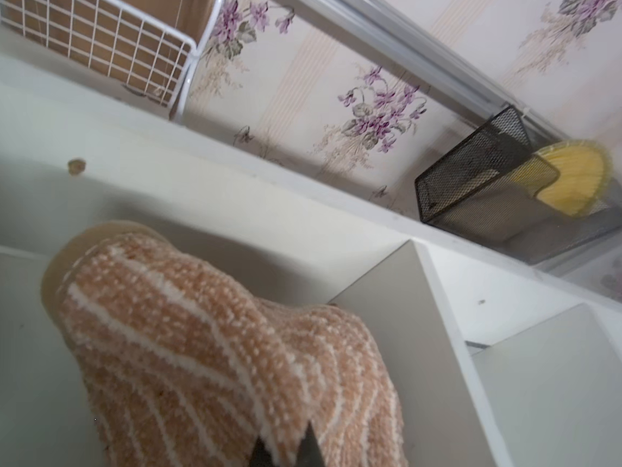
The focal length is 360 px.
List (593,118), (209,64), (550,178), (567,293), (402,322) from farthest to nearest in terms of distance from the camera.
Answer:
(593,118) > (550,178) > (209,64) > (567,293) > (402,322)

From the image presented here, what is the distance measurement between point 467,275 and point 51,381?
0.226 m

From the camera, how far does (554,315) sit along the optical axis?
29.4cm

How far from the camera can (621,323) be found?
1.089 feet

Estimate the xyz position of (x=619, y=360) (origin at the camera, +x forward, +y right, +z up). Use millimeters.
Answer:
(257, 202, -78)

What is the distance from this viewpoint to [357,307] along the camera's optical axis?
0.208m

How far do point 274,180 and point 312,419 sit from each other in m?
0.089

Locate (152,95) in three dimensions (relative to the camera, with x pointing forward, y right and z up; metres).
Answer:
(0.266, -0.120, 0.097)

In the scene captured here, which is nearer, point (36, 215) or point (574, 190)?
point (36, 215)

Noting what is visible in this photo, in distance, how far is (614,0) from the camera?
15.94 inches

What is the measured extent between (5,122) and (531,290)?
0.293 meters

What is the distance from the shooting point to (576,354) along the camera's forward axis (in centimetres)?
27.8

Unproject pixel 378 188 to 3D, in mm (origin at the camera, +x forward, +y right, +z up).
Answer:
(571, 102, 65)

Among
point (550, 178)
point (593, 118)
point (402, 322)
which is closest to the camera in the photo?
point (402, 322)

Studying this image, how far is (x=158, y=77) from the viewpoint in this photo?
0.254m

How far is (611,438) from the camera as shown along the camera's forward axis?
0.248m

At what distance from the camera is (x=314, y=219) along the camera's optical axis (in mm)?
167

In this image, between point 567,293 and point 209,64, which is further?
point 209,64

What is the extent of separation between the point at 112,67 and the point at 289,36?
0.633 ft

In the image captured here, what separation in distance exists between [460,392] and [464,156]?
365 millimetres

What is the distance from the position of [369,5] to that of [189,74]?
0.174m

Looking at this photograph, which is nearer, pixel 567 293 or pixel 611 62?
pixel 567 293

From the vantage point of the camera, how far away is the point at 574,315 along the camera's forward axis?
0.937 feet
